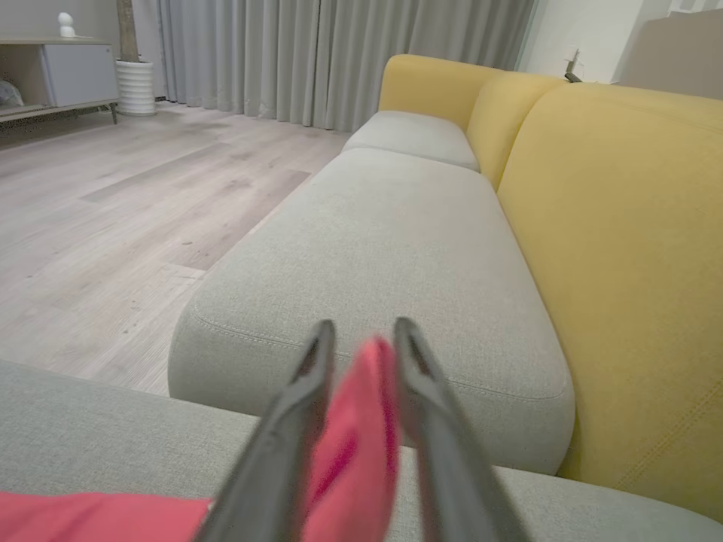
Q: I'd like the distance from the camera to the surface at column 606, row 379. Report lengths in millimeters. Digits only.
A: 471
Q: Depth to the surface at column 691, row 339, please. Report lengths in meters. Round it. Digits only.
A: 0.37
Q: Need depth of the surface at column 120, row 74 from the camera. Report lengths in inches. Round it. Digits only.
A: 102
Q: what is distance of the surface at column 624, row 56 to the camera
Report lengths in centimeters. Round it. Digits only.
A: 128
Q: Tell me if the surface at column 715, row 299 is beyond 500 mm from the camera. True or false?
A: False.
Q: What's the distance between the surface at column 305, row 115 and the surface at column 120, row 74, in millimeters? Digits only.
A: 1375
